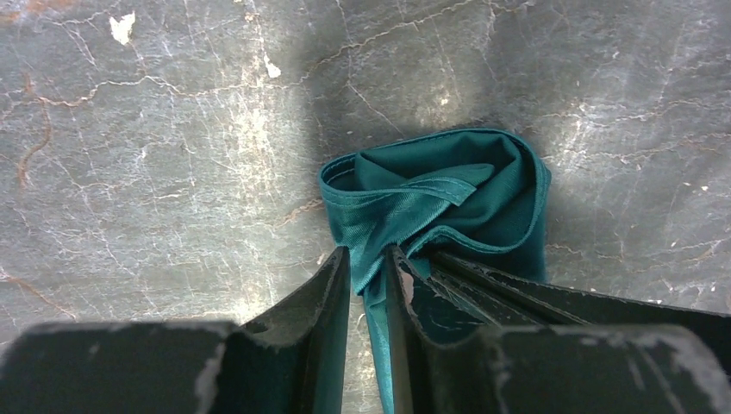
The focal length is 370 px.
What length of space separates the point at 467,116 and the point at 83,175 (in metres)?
0.151

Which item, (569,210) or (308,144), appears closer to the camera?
(308,144)

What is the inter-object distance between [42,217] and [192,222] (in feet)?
0.191

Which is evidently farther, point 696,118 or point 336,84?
point 696,118

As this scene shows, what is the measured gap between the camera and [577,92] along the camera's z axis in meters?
0.145

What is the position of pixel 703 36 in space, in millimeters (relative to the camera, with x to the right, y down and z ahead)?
(125, -65, 139)

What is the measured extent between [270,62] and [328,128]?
3.1cm

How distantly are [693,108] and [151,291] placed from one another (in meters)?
0.252

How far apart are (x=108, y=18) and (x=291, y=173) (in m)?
0.077

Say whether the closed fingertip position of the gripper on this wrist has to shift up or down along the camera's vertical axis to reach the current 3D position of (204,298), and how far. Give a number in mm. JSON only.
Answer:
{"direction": "down", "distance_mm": 25}

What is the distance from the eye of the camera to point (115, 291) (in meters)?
0.172

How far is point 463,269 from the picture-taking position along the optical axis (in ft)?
0.475

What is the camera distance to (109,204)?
0.150 metres

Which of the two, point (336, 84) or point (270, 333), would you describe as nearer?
point (270, 333)

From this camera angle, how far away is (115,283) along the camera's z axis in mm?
169

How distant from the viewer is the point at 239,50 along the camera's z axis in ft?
0.413

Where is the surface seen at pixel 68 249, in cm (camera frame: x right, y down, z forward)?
(-13.0, 1.8, 15.8)

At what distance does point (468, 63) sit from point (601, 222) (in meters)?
0.107

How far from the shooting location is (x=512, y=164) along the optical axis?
141mm

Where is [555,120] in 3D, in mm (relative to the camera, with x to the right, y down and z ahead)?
(75, -36, 150)

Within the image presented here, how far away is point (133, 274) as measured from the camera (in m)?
0.168

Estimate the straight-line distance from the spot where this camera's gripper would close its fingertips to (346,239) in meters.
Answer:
0.010

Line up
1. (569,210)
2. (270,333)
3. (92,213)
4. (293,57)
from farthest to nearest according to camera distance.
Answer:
(569,210)
(92,213)
(293,57)
(270,333)

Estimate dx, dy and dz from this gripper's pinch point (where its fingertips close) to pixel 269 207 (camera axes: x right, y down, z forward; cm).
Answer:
(-4.1, -1.9, 0.8)

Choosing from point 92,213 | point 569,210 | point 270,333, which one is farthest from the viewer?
point 569,210

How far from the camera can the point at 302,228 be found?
0.539ft

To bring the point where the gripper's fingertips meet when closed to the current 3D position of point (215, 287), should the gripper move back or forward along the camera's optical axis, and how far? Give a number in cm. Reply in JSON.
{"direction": "forward", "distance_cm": 2.7}
